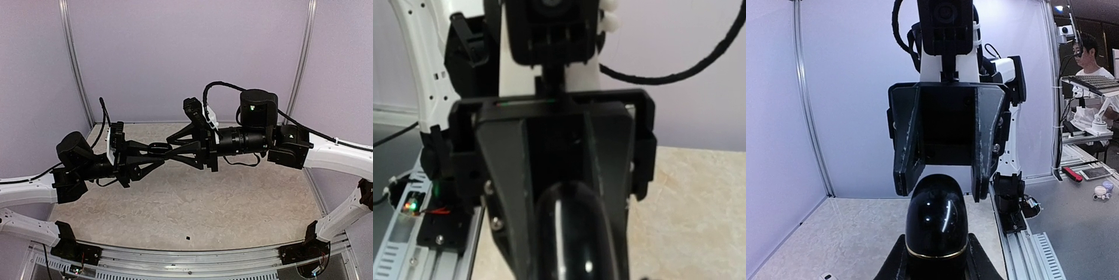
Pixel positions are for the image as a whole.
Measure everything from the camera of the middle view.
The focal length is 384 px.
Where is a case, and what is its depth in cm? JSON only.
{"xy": [576, 234], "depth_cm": 9.9}
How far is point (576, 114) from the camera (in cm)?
16.2
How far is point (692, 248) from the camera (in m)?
0.540
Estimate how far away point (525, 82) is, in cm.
18.3
